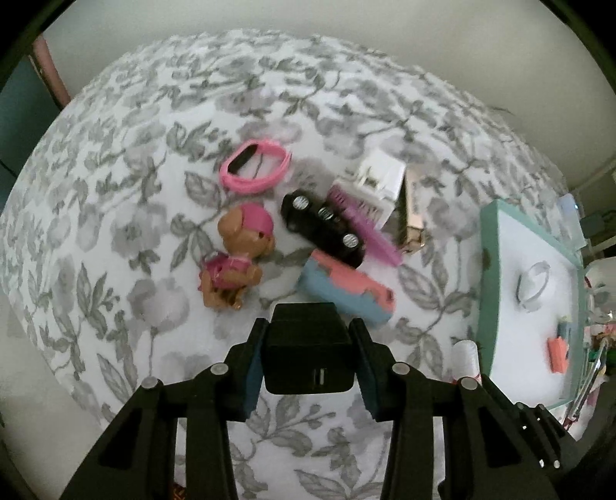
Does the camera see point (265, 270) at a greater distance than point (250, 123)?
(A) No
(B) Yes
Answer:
A
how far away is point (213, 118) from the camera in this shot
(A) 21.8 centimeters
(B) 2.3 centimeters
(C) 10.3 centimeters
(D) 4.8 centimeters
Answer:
A
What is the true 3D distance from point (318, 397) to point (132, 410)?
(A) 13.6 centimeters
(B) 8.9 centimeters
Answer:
A
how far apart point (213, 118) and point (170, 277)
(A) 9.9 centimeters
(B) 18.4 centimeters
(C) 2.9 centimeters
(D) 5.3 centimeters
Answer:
B
